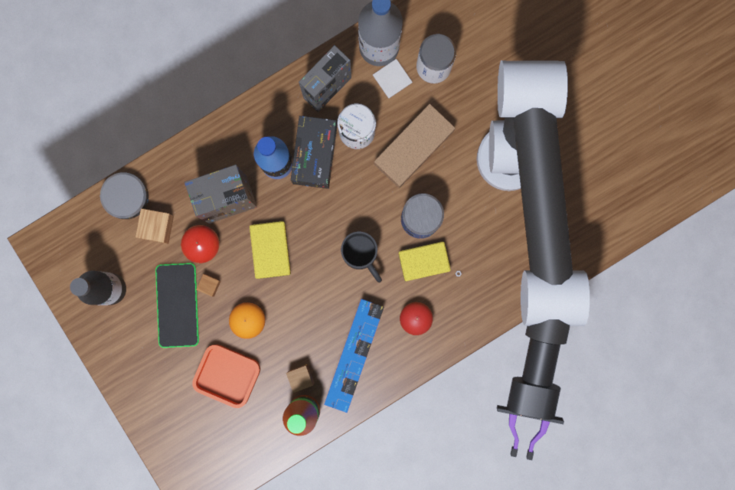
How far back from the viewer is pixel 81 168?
2.754m

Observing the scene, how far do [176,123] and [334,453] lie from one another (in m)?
0.890

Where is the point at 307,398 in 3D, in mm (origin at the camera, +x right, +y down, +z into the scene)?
(-108, 276, 2027)

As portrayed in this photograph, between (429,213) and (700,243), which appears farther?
(700,243)

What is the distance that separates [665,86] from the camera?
2124 mm

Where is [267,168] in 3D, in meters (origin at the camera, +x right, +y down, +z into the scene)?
(-0.175, -0.133, 1.971)

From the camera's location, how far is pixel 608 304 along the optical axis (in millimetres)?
2737

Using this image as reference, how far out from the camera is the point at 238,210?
2.066m

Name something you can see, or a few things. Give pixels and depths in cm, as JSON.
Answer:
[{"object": "tile", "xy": [392, 78], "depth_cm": 211.9}, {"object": "bottle", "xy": [99, 288], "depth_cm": 193.4}]

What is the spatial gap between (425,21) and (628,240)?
0.563 meters

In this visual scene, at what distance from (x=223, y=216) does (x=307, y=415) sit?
40.7cm

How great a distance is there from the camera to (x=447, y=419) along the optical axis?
8.931ft

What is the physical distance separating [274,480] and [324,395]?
70.0 cm

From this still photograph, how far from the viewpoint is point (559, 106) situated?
5.885 feet

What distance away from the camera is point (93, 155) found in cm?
275.5

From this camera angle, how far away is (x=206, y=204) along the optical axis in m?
1.937

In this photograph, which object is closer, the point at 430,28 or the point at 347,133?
the point at 347,133

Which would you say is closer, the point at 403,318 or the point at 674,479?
the point at 403,318
